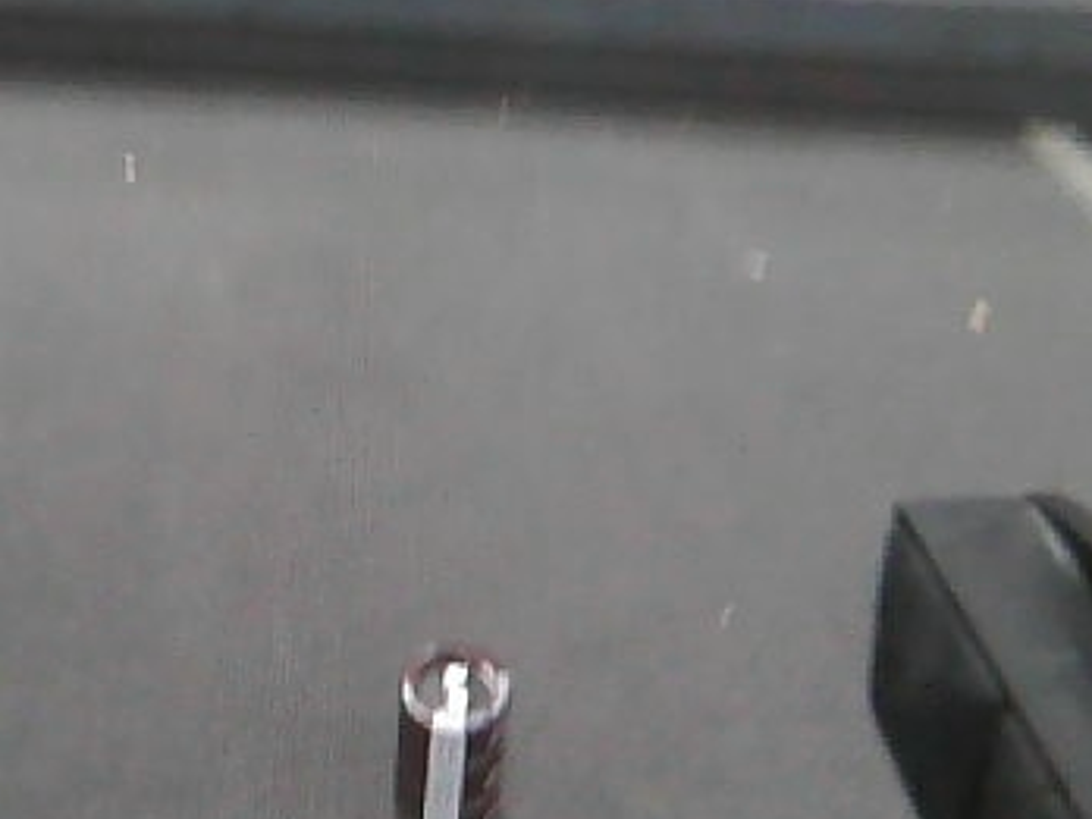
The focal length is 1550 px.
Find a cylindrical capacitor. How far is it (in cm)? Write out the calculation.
Position in the image: (456, 685)
Edge pixels: (399, 737), (502, 747)
Size in the image = sqrt((502 - 399)^2 + (747 - 737)^2) = 103 px
Actual size ≈ 2.7 cm
Distance = focal length * actual size / size in the image = 1550 * 2.7 / 103 = 40.6 cm
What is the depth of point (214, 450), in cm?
57.5
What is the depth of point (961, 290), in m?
0.70
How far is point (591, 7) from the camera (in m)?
0.84
